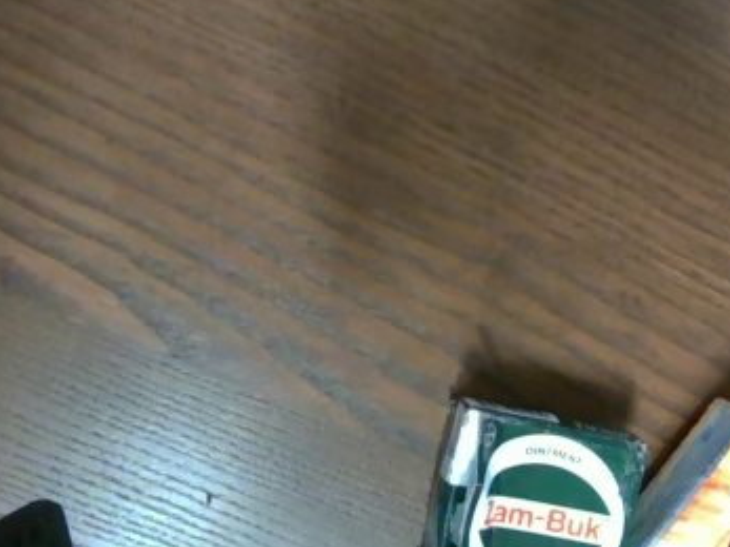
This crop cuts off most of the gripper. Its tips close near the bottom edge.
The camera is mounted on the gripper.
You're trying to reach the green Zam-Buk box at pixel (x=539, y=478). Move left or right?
right
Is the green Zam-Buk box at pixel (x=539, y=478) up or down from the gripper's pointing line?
down
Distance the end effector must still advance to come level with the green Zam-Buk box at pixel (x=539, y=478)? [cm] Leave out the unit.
9.8
